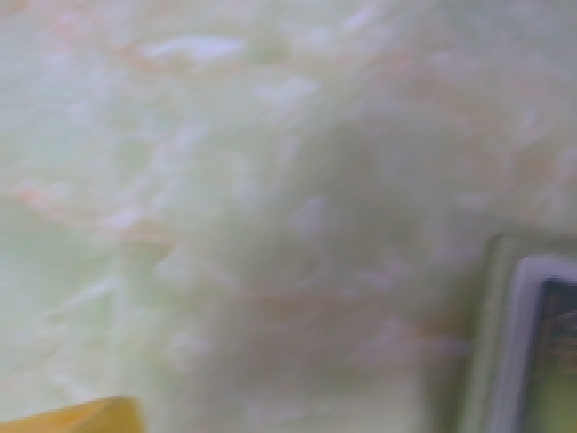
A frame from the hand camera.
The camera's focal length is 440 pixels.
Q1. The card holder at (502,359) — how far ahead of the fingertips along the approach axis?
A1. 28 millimetres

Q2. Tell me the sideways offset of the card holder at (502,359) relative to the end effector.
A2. Right 42 millimetres

